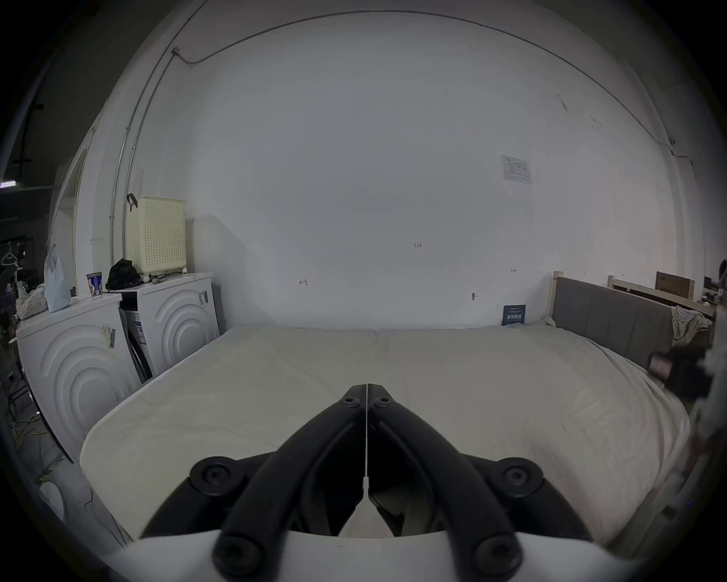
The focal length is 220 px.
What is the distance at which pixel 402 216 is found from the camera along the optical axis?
110.8 centimetres

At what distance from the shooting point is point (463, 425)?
44.9 cm

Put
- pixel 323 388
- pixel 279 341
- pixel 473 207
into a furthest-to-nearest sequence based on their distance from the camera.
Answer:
pixel 473 207, pixel 279 341, pixel 323 388

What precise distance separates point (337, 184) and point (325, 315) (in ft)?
2.46

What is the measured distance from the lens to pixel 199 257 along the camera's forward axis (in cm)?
123.8

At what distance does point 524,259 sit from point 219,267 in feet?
6.50

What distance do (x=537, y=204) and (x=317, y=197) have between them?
1375mm

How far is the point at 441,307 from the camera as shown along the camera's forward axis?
1.18 meters

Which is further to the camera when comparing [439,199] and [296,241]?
[296,241]

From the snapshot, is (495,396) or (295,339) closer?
(495,396)

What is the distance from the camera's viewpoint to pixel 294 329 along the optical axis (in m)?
1.15

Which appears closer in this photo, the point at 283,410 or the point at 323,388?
the point at 283,410

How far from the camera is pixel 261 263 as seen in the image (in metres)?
1.21

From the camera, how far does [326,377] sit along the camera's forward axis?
0.69 metres

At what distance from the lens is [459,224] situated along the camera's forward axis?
1.09 m

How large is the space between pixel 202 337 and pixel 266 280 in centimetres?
53.2

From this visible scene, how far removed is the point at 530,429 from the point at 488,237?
102.3cm

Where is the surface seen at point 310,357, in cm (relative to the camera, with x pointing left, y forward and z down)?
(21.6, 82.8, 26.7)

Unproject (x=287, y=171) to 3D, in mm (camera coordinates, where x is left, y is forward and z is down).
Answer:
(452, 1100, -712)

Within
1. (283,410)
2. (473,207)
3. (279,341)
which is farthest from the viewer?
(473,207)

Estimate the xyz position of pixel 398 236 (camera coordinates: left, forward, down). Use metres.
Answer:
(-0.188, 1.128, -0.300)

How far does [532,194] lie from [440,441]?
156.1cm

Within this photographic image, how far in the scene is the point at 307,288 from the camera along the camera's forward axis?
1217 millimetres
